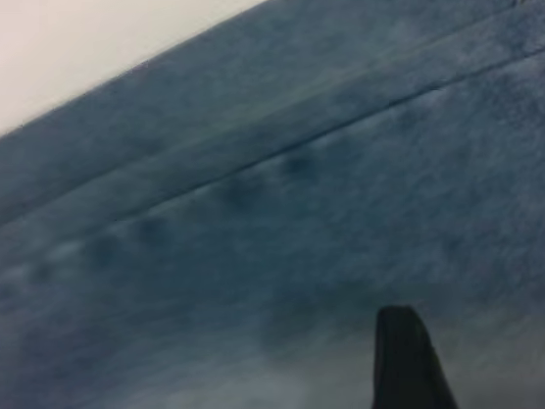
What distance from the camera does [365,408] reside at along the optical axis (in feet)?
0.50

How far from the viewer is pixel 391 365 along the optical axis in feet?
0.33

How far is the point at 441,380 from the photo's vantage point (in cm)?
9.6

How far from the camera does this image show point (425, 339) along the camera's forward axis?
109 millimetres

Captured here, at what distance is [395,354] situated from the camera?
0.10 meters

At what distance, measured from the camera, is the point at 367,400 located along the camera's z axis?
6.06 inches
